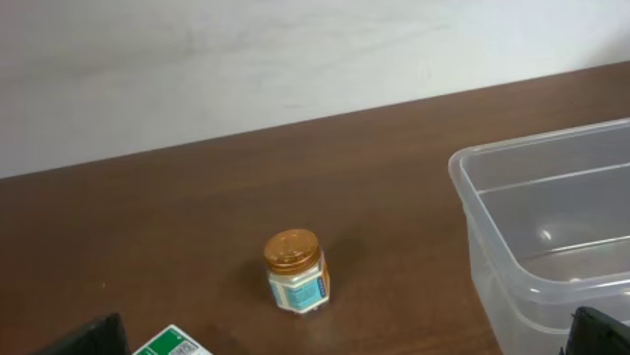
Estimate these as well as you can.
What is the true 3D distance from pixel 20,248 to pixel 421,35?

~524 mm.

How much larger is the depth of pixel 421,35 than that of pixel 20,248?

~76 mm.

Of pixel 386,153 and pixel 31,345, which one is farther from the camera?

Pixel 386,153.

Which is nearest the camera out of pixel 270,185 and pixel 50,108?

Pixel 270,185.

How far off is pixel 552,17 from whoever took this picture?

~568 mm.

Please determine how far apart pixel 50,108 and pixel 386,153 are.

~449 mm.

How far would I have to move to get from pixel 270,185 to pixel 552,17 in a straight line?

~426 mm.

